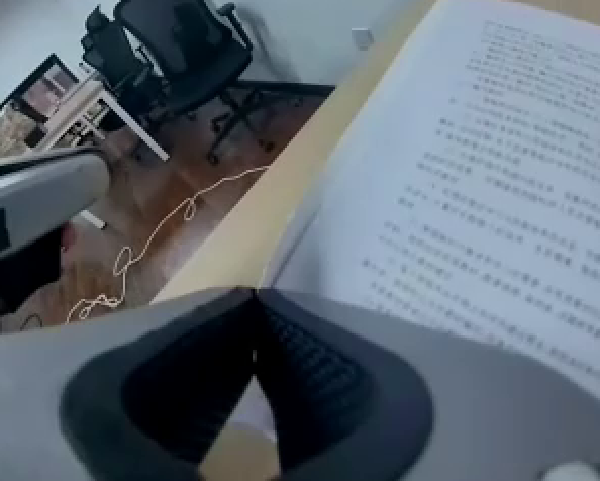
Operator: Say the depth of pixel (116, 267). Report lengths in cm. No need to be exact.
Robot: Somewhere near 181 cm.
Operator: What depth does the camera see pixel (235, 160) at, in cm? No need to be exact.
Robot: That's 174 cm.
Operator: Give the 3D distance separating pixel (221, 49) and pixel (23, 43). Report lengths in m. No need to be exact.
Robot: That's roughly 3.96 m.
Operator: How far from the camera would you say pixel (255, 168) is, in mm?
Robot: Approximately 1631 mm.
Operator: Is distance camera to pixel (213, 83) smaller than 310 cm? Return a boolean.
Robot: true
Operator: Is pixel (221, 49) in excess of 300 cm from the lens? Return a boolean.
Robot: false
